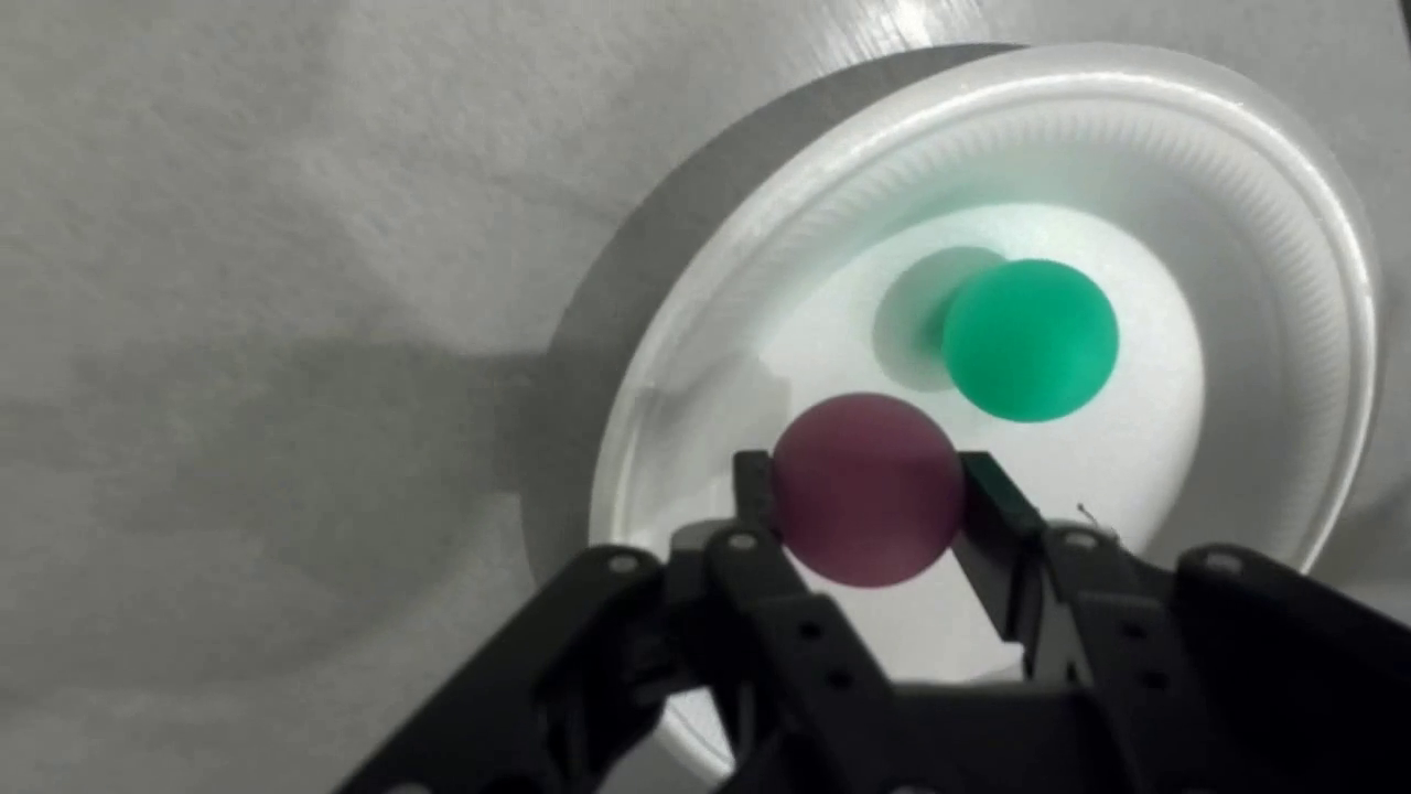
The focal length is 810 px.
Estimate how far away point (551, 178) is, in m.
0.176
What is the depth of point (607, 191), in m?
0.179
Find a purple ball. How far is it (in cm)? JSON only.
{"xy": [864, 518], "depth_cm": 14.7}
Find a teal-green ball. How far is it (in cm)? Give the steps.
Location: (1031, 341)
Edges: (939, 341), (1119, 341)
Span in the image = 1119 - 939 = 180 px
Actual span ≈ 3.9 cm
Distance = focal length · actual span / span in the image = 810 · 3.9 / 180 = 17.6 cm
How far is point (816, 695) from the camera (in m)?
0.086
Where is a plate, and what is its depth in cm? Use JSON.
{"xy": [1291, 363], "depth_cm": 22.3}
